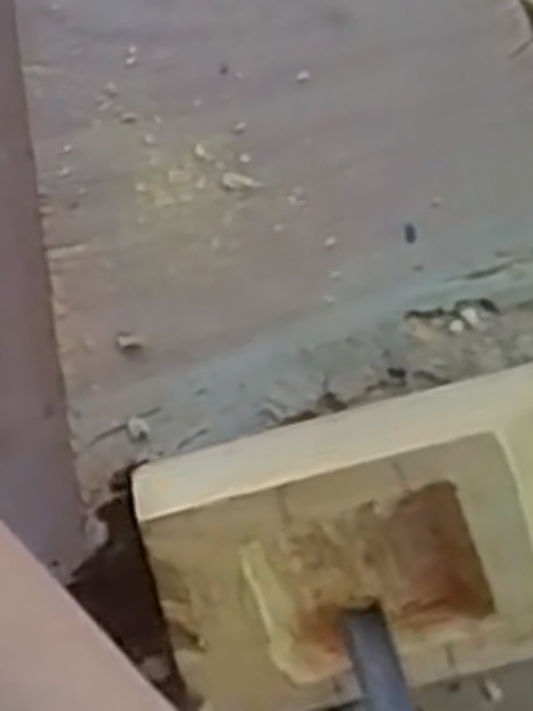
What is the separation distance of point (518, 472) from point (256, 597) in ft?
0.25

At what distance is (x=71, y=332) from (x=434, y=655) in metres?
0.14

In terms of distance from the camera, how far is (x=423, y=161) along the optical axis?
428 mm

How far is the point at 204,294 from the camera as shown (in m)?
0.41

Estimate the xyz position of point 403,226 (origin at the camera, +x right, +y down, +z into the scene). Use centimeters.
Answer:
(4.4, -4.2, 42.3)

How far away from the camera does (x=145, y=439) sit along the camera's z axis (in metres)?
0.40

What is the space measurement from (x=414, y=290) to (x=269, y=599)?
11.3 centimetres

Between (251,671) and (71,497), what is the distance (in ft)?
0.26

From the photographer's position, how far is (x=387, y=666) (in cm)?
36.0

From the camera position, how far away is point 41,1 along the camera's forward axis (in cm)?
42.6

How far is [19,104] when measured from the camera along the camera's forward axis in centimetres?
42.2

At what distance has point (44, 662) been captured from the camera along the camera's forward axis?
0.24 m

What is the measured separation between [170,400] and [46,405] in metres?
0.04

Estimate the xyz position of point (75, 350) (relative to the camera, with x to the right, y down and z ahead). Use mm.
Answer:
(-59, -1, 403)

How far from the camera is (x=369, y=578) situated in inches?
14.82

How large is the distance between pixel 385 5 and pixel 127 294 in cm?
13.5

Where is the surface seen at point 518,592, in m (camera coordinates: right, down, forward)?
(0.066, 0.062, 0.360)

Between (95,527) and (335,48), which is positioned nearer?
(95,527)

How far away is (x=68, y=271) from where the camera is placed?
1.341 ft
